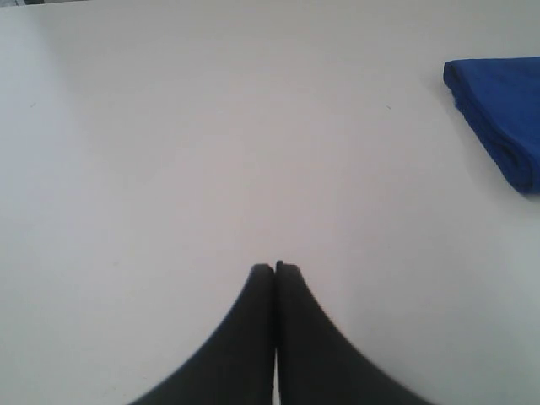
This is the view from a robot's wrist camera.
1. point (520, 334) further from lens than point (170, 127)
no
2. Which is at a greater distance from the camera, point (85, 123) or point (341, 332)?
point (85, 123)
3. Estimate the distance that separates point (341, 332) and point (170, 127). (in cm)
about 24.9 cm
